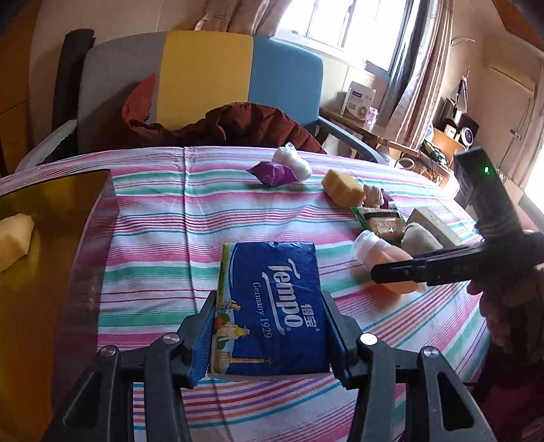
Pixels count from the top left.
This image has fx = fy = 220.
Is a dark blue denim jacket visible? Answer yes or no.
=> no
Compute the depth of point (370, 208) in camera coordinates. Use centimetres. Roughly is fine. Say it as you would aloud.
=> thirty centimetres
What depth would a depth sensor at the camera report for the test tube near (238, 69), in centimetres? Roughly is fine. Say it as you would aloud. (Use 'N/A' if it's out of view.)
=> N/A
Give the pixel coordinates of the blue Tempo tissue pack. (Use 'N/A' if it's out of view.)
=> (270, 306)
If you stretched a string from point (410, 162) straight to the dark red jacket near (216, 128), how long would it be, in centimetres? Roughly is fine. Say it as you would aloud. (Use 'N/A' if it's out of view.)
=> one hundred nine centimetres
